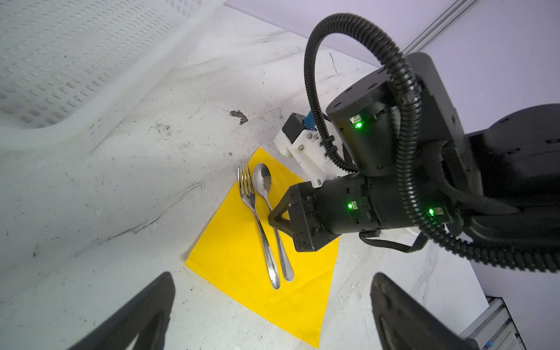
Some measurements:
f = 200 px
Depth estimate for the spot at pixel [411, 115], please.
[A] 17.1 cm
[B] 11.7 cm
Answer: B
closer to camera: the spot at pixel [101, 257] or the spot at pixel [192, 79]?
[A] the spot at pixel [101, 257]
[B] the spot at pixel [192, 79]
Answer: A
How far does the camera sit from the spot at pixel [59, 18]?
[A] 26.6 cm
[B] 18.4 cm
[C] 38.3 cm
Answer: A
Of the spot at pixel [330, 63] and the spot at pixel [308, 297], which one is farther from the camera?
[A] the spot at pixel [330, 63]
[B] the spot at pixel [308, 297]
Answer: A
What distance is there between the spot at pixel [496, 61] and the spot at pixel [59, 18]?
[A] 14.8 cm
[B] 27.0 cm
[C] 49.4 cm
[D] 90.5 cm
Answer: D
